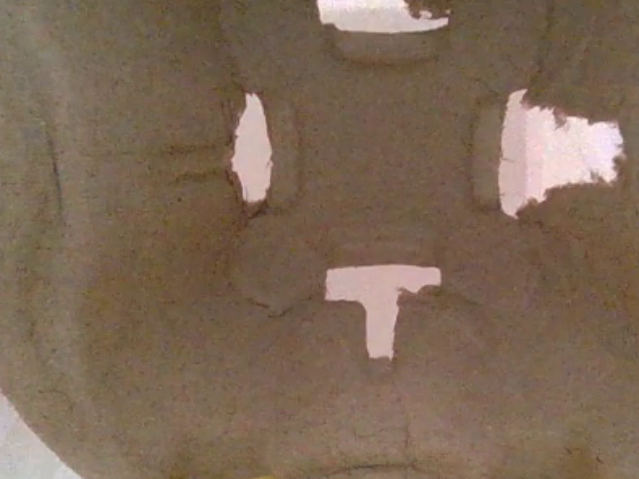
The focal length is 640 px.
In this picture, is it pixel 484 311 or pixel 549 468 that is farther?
pixel 484 311

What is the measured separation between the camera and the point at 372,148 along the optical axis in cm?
11.8

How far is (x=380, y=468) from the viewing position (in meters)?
0.086

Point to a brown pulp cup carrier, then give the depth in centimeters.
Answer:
(379,159), 11.8 centimeters

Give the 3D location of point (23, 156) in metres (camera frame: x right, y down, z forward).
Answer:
(-0.038, -0.011, 0.086)

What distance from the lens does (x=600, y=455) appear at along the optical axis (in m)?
0.085

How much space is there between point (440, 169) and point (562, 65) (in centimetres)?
2.8

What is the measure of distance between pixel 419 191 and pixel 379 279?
1.8 cm

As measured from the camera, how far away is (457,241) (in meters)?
0.117

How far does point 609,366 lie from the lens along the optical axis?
92 mm

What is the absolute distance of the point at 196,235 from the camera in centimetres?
10.9

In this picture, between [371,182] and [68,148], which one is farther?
[371,182]

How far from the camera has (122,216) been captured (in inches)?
3.80

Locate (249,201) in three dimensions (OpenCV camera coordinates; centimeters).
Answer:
(-1.3, -0.7, 11.9)

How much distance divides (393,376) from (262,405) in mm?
21

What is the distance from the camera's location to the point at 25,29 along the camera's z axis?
0.280ft
